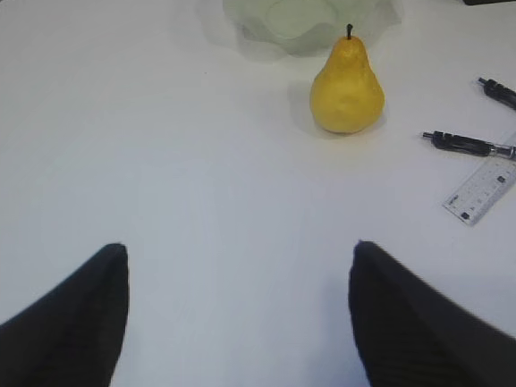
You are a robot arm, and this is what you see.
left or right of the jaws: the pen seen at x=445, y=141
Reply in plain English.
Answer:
Relative to the gripper, the pen seen at x=445, y=141 is on the right.
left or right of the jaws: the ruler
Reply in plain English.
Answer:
Relative to the gripper, the ruler is on the right.
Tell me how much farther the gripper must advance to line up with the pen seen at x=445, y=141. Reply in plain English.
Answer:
For the fingertips to be even with the pen seen at x=445, y=141, the arm must advance 11.7 inches.
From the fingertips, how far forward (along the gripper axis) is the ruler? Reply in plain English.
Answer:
Along the gripper's pointing direction, the ruler lies ahead of the fingertips by 10.4 inches.
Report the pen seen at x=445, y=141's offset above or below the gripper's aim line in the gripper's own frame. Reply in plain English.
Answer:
The TCP, moving up or down in the end effector's frame to center on the pen seen at x=445, y=141, needs to go 2.5 inches down.
